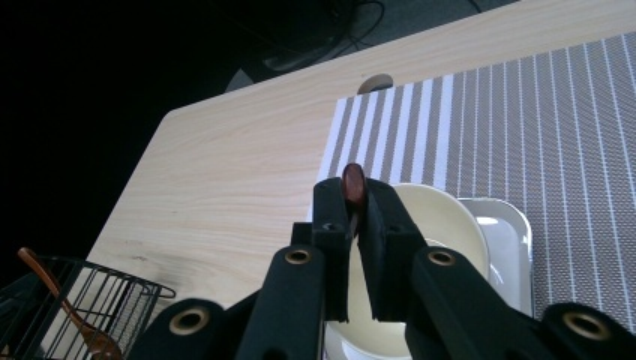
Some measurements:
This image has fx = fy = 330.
nearer item, the cream bowl at pixel (x=441, y=218) vs the spot at pixel (x=261, y=116):
the cream bowl at pixel (x=441, y=218)
sensor-to-spot at pixel (x=285, y=198) distance:
410 millimeters
distance from camera to the spot at pixel (x=561, y=48):
311 millimeters
depth to the spot at pixel (x=315, y=20):
1702 millimeters
the spot at pixel (x=569, y=141) camera depth:
266 millimeters
